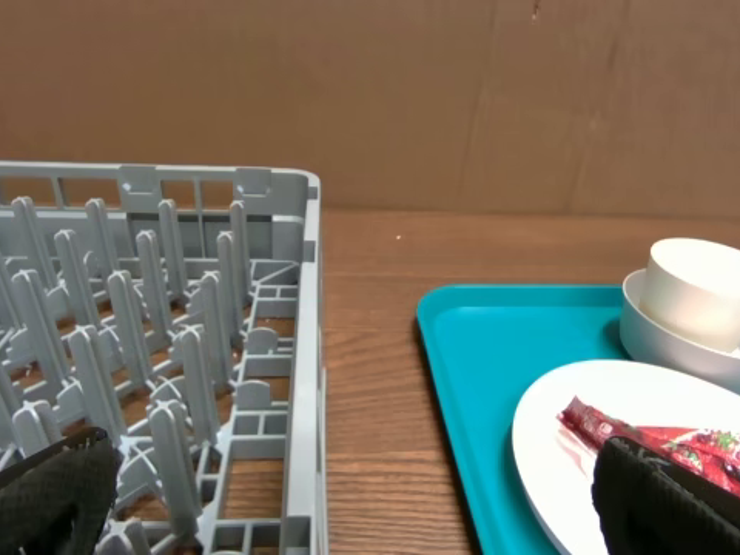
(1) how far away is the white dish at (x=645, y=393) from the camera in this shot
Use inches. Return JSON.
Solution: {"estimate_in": 12.9}
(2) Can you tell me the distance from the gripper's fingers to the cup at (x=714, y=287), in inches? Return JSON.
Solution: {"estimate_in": 13.2}
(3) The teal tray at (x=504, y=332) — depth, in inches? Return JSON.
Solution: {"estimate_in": 16.0}
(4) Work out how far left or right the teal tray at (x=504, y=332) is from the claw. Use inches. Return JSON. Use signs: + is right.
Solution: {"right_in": 4.7}
